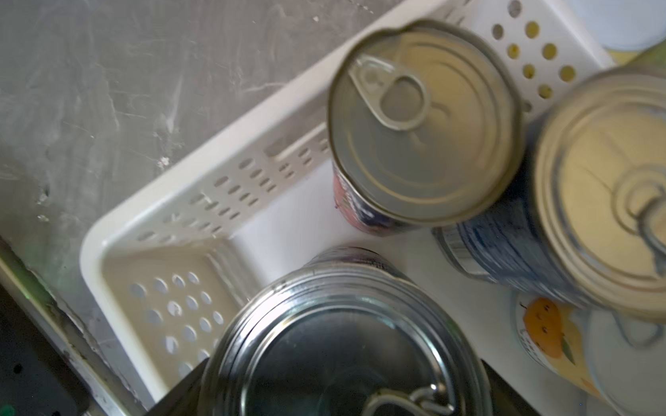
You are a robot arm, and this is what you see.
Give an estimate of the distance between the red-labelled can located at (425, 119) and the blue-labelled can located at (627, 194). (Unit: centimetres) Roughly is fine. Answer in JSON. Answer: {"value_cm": 8}
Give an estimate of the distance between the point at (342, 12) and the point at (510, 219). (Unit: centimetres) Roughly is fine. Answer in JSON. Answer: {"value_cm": 21}
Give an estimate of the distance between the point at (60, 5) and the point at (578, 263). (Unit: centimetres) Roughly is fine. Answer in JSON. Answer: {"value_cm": 38}
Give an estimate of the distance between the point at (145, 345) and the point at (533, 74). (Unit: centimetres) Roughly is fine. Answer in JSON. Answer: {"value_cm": 24}
